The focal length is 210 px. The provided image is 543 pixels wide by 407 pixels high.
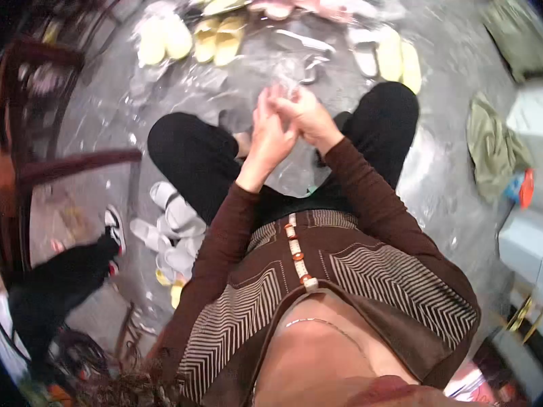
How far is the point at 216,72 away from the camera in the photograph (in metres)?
0.733

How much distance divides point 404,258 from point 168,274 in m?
1.040

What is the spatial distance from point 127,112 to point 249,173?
0.893 metres

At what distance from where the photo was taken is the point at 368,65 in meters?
0.669

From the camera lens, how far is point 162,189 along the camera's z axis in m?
0.852

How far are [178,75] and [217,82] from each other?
7.89 inches

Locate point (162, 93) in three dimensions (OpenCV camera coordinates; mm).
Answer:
(-499, -493, 754)

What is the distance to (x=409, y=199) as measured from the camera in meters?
0.680

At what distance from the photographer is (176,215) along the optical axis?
0.797 metres

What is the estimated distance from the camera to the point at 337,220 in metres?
0.358

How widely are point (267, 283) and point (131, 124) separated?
1.007 meters

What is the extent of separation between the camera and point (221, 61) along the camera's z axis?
716mm

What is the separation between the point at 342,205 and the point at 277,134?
0.169 metres

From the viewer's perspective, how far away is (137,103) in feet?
2.468

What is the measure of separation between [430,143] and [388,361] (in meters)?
0.897

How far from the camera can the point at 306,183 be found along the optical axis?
81.6 centimetres

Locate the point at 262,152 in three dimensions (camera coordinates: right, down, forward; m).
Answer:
(-0.014, -0.081, 0.323)

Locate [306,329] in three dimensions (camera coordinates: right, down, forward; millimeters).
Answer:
(32, 120, 171)
